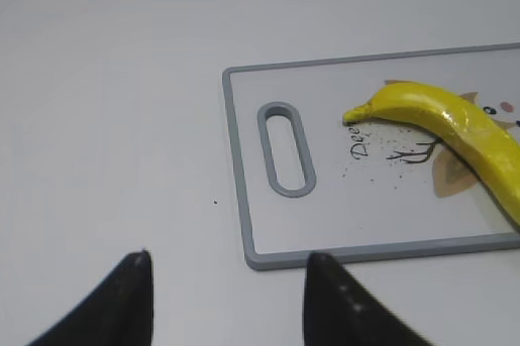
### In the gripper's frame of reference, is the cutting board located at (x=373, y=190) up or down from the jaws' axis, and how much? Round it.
You'd move 9 centimetres down.

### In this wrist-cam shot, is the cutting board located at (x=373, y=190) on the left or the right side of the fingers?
Right, no doubt.

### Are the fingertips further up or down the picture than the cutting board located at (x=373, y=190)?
The fingertips are further down in the picture.

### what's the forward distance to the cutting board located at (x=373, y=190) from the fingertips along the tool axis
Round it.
27 centimetres ahead.

